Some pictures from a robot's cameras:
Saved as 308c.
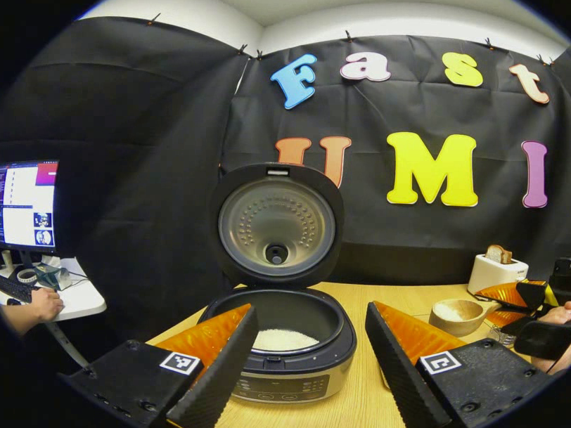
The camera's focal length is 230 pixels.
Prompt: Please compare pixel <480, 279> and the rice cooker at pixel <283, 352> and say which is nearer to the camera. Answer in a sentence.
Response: When pixel <480, 279> and the rice cooker at pixel <283, 352> are compared by distance to the camera, the closer is the rice cooker at pixel <283, 352>.

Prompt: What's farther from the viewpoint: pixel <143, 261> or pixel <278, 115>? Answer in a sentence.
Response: As for pixel <143, 261> and pixel <278, 115>, the farther away is pixel <278, 115>.

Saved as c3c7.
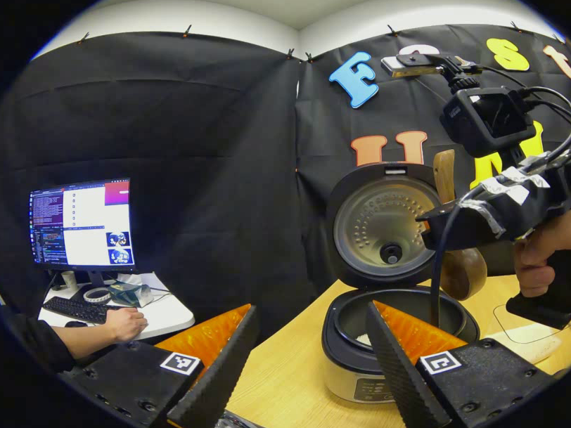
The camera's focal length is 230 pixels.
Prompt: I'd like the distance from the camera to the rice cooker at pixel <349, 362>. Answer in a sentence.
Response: The camera sees the rice cooker at pixel <349, 362> at a depth of 7 inches.

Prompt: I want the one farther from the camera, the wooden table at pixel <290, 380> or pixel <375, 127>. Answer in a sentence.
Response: As for the wooden table at pixel <290, 380> and pixel <375, 127>, the farther away is pixel <375, 127>.

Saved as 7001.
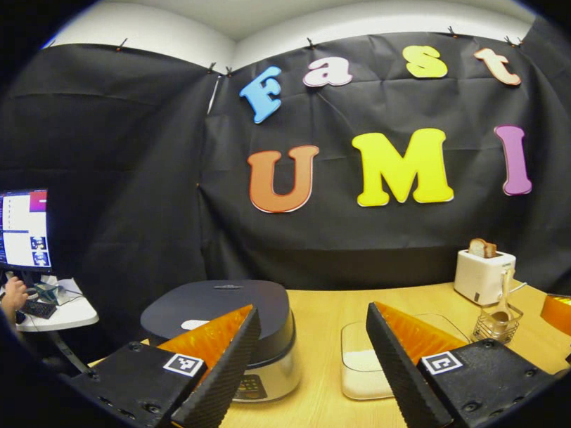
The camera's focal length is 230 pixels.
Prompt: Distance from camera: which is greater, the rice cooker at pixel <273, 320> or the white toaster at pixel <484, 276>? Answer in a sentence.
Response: Given the rice cooker at pixel <273, 320> and the white toaster at pixel <484, 276>, the farther one from the lens is the white toaster.

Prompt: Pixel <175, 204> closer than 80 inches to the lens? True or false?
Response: true

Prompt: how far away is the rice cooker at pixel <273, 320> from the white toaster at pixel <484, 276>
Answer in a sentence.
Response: The straight-line distance between the white toaster at pixel <484, 276> and the rice cooker at pixel <273, 320> is 21 inches.

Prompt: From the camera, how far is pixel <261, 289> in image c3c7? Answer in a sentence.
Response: In camera coordinates, pixel <261, 289> in image c3c7 has a depth of 36 inches.

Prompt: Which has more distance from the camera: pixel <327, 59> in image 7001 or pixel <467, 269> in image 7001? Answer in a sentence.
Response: When pixel <467, 269> in image 7001 and pixel <327, 59> in image 7001 are compared by camera distance, the farther is pixel <327, 59> in image 7001.

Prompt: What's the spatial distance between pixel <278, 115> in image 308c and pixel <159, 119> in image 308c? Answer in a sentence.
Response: The distance separating pixel <278, 115> in image 308c and pixel <159, 119> in image 308c is roughly 21 inches.

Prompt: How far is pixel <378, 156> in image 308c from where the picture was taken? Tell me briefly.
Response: The scene depth at pixel <378, 156> in image 308c is 28 inches.

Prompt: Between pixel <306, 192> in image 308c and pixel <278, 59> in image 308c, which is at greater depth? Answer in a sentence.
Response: Comparing how far pixel <306, 192> in image 308c and pixel <278, 59> in image 308c are from the camera, the farther is pixel <278, 59> in image 308c.

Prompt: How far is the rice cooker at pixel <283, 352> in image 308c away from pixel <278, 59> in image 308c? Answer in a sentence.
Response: A string stretched from the rice cooker at pixel <283, 352> in image 308c to pixel <278, 59> in image 308c would measure 52 inches.

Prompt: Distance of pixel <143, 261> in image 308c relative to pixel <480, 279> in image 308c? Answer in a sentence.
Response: The direct distance between pixel <480, 279> in image 308c and pixel <143, 261> in image 308c works out to 47 inches.

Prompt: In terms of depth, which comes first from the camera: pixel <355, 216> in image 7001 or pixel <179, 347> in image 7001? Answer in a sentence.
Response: Pixel <355, 216> in image 7001 and pixel <179, 347> in image 7001 differ in depth, and the closer of them is pixel <179, 347> in image 7001.

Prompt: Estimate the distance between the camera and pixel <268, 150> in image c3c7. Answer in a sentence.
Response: The z-distance from the camera to pixel <268, 150> in image c3c7 is 37 inches.

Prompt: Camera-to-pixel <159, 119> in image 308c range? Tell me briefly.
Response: The depth of pixel <159, 119> in image 308c is 29 inches.

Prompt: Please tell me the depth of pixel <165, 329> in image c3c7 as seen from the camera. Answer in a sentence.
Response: Along the camera's viewing axis, pixel <165, 329> in image c3c7 is 15 inches out.

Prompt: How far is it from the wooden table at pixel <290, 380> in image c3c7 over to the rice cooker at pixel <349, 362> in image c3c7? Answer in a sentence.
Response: In the real scene, the wooden table at pixel <290, 380> in image c3c7 and the rice cooker at pixel <349, 362> in image c3c7 are separated by 7 inches, point to point.

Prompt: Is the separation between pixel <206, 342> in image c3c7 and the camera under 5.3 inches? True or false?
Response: true

